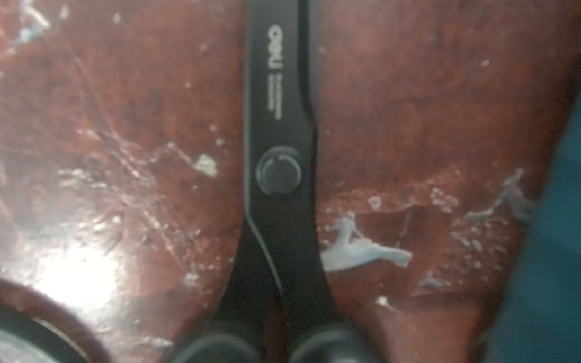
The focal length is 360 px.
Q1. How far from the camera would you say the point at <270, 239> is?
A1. 7.9 cm.

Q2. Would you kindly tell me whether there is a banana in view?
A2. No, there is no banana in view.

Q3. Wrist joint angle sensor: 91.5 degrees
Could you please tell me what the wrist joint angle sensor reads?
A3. 91.5 degrees

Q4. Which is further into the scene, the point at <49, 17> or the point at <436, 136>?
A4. The point at <436, 136>.

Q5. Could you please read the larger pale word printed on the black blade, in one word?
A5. deli

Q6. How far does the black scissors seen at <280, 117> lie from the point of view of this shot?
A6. 7.1 cm.

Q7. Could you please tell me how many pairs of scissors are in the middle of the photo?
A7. Just one pair.

